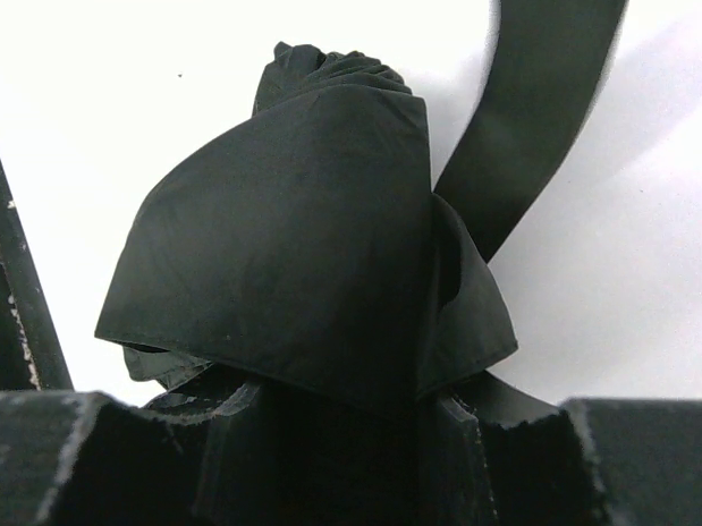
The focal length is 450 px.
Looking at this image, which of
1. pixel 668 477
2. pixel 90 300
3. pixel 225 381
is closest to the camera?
pixel 668 477

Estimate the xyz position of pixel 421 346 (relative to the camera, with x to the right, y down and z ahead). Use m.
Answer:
(0.015, 0.018, 0.097)

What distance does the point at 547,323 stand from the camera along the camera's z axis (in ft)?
0.53

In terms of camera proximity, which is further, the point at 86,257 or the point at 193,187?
the point at 86,257

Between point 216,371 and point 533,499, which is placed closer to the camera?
point 533,499

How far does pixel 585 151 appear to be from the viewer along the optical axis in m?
0.17

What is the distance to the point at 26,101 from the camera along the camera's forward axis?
234mm

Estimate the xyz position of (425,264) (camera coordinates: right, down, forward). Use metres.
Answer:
(0.018, 0.000, 0.108)

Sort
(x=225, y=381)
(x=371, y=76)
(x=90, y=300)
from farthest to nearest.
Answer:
(x=90, y=300) → (x=371, y=76) → (x=225, y=381)

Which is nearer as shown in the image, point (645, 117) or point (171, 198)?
point (171, 198)

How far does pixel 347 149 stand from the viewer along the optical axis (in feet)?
0.36

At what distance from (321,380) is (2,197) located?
23.3 centimetres

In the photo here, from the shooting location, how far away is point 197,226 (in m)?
0.11

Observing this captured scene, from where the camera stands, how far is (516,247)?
0.17 metres

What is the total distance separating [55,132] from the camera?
0.23m

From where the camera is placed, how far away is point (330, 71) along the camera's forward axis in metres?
0.14

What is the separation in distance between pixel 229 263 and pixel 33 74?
22.5 centimetres

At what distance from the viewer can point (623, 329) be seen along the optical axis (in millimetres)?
154

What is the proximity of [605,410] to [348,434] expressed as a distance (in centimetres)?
7.1

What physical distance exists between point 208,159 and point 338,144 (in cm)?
3.7

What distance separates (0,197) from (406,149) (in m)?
0.23

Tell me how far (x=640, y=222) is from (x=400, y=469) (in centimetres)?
12.8

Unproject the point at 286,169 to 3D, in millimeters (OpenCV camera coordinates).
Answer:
(-16, -24, 109)
